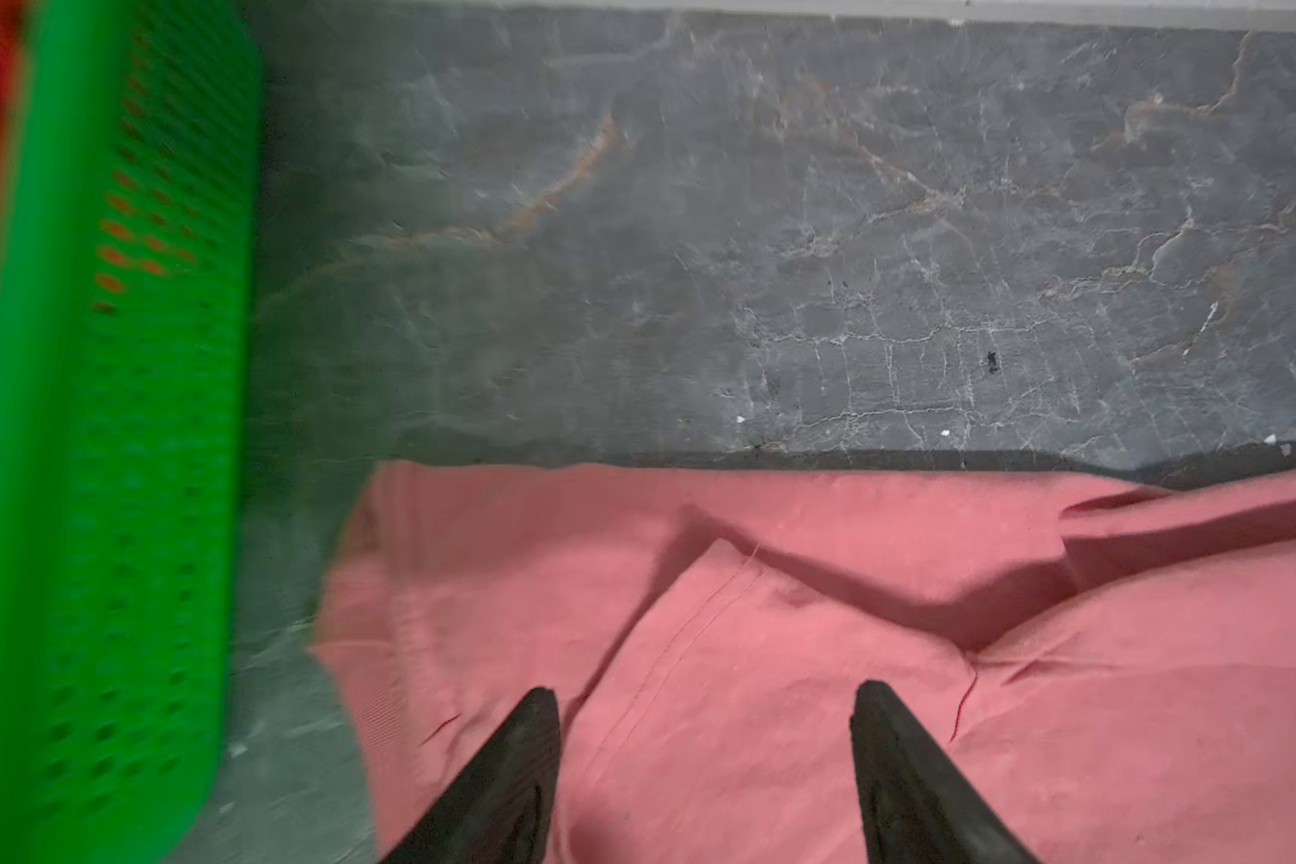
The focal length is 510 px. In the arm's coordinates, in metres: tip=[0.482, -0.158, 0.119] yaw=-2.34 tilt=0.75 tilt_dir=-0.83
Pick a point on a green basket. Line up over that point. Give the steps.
Green basket: pixel (131, 469)
Going straight down, the gripper lands at: (687, 666)
Error right in the image ≈ -0.158 m
Error up in the image ≈ 0.054 m
Image right, in the arm's axes = (cos(yaw), sin(yaw)) = (cos(-2.34), sin(-2.34)) = (-0.696, -0.718)
Image up, in the arm's axes = (-sin(yaw), cos(yaw)) = (0.718, -0.696)
Move = error right × image right + error up × image up = -0.158 × (-0.696, -0.718) + 0.054 × (0.718, -0.696) = (0.149, 0.076) m
Goal = tip + move = (0.482, -0.158) + (0.149, 0.076) = (0.631, -0.082) m
Length of the move = √(0.149² + 0.076²) = 0.167 m
Lined up before the move (within 0.02 m)? 0.167 ≥ 0.02, so no
